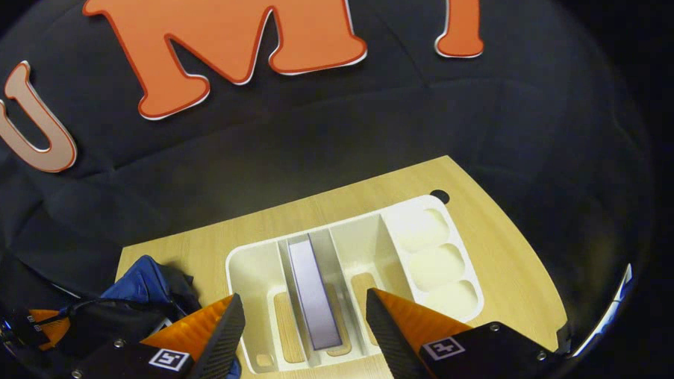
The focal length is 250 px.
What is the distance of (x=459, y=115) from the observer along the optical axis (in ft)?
1.696

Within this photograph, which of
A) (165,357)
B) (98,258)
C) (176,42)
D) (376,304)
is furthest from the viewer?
(98,258)

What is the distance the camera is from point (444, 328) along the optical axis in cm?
8.6

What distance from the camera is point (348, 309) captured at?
0.397 m

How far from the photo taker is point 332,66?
328mm

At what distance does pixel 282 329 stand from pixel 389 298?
359 mm

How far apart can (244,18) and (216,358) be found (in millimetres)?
368

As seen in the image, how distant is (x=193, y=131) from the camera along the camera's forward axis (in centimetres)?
33.6

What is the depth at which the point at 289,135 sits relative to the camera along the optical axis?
42.6 centimetres

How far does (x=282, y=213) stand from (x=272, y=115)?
315mm

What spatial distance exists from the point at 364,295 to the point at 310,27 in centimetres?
51.4

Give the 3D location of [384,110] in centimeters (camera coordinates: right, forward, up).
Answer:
(9.8, 44.6, 17.5)

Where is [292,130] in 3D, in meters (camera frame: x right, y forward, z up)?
(-0.077, 0.418, 0.123)

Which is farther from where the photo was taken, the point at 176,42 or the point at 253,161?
the point at 253,161

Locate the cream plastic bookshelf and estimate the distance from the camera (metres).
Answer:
[351, 279], 0.447 metres

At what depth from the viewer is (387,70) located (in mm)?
362

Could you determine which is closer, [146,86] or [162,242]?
[146,86]

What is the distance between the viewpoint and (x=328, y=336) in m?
0.192
